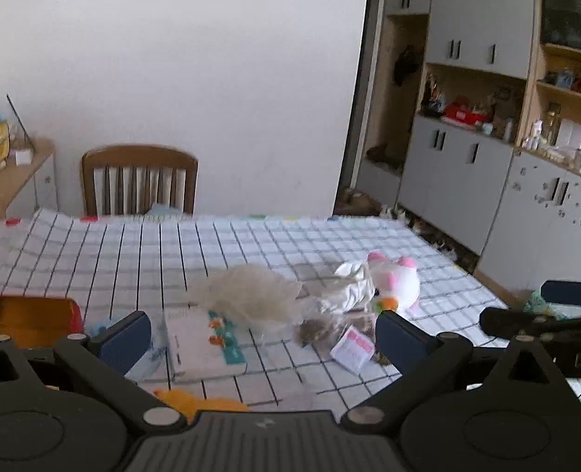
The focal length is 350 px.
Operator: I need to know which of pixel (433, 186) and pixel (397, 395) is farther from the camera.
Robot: pixel (433, 186)
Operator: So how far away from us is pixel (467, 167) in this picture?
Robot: 2.25 meters
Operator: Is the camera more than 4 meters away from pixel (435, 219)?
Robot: no
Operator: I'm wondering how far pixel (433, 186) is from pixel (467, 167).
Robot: 0.37 meters
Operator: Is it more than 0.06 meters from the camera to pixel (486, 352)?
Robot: yes
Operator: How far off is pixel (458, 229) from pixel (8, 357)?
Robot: 2.67 meters
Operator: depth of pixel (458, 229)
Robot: 2.38 meters
